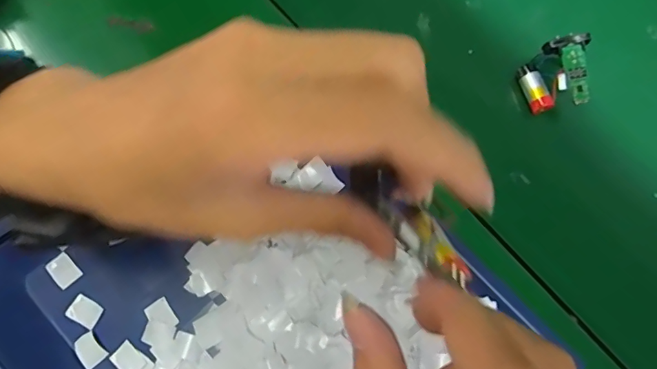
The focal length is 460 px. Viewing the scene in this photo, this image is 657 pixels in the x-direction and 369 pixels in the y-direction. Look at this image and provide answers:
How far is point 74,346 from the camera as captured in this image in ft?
0.939

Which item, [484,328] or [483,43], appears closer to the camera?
[484,328]

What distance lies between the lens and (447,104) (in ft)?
1.191

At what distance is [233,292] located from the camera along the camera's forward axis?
0.973ft

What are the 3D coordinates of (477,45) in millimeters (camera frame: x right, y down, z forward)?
(119, -111, 365)

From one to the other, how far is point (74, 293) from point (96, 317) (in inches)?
0.83

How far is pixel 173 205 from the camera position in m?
0.146

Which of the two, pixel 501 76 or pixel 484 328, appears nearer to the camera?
pixel 484 328

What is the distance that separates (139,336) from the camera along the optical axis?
0.959ft

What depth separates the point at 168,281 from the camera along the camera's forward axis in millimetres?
301

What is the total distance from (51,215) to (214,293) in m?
0.123

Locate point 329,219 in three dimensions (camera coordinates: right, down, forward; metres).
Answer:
(0.000, 0.013, 0.167)

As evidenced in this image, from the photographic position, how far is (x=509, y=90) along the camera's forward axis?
14.14 inches

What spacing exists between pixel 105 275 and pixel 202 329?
75mm

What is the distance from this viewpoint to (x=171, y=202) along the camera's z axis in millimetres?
144

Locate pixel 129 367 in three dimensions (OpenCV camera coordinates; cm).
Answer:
(-12.5, 11.4, 28.7)

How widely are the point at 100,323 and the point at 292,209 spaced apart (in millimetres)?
203

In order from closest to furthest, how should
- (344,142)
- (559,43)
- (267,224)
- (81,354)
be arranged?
(344,142)
(267,224)
(81,354)
(559,43)

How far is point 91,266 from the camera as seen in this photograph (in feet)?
0.992

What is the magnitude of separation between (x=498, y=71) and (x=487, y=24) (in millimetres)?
40

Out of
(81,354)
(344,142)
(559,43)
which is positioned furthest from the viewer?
(559,43)

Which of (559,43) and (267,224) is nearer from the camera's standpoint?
(267,224)

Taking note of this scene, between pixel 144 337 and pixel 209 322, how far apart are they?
0.042 m
